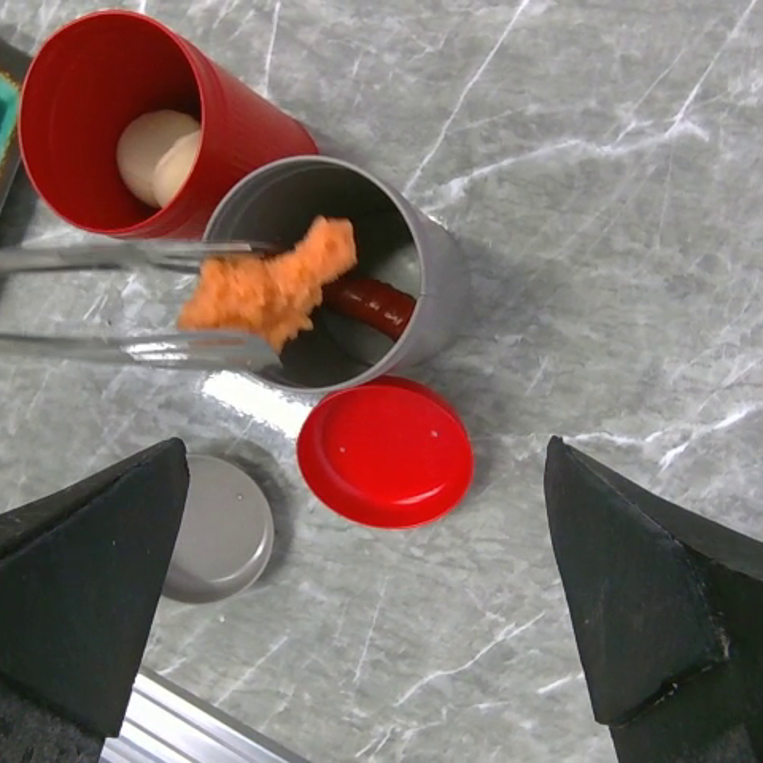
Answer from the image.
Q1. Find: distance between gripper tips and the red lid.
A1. 27.0 centimetres

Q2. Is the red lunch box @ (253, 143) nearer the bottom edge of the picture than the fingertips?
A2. no

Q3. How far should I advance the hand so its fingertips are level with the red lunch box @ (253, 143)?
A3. 22.0 centimetres

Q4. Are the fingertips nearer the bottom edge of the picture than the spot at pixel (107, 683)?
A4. no

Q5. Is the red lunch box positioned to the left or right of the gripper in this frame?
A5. left

